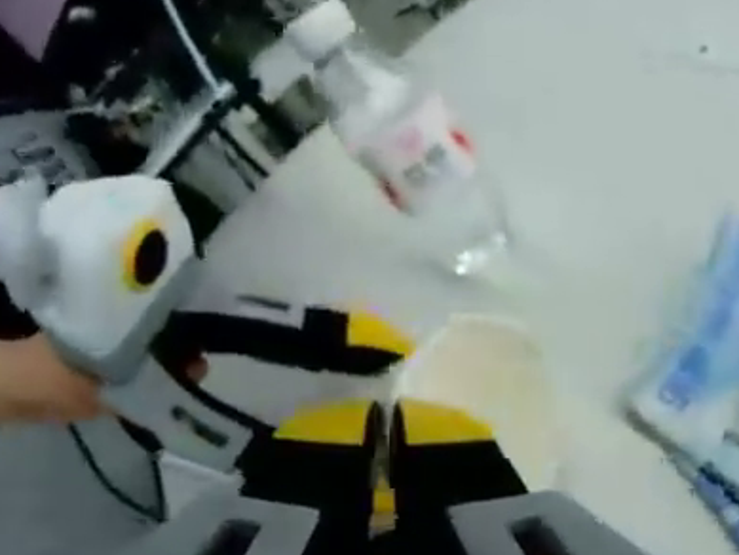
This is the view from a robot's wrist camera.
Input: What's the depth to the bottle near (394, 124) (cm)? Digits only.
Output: 18.2
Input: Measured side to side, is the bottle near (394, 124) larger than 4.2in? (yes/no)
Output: No
